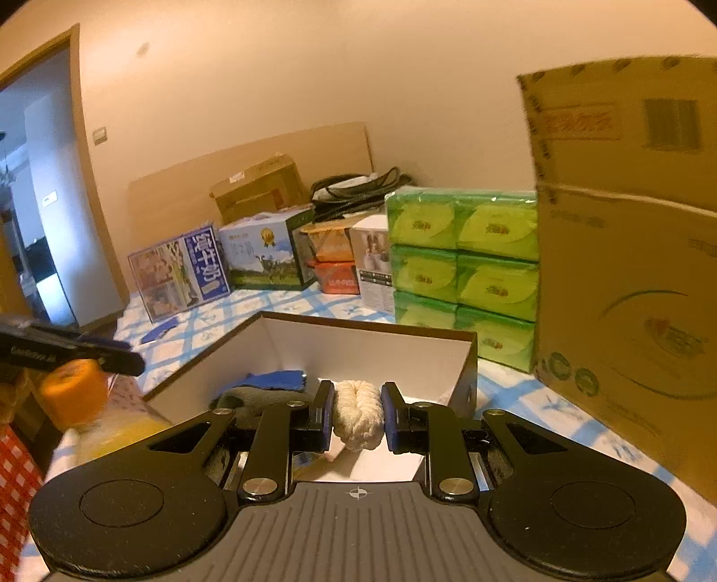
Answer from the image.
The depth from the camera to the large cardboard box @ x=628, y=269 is 23.9cm.
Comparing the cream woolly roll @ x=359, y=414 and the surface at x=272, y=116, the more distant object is the surface at x=272, y=116.
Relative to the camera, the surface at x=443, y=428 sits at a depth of 8.9cm.
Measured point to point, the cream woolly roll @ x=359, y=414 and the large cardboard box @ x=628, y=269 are 28.8cm apart.
